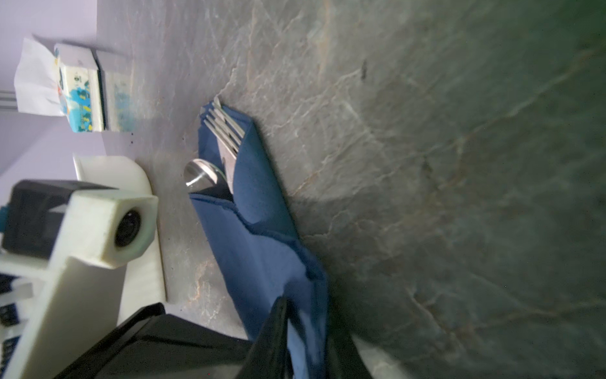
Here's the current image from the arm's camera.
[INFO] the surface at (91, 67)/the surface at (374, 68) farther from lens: surface at (91, 67)
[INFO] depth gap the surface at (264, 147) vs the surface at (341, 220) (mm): 26
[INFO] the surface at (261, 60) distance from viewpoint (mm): 106
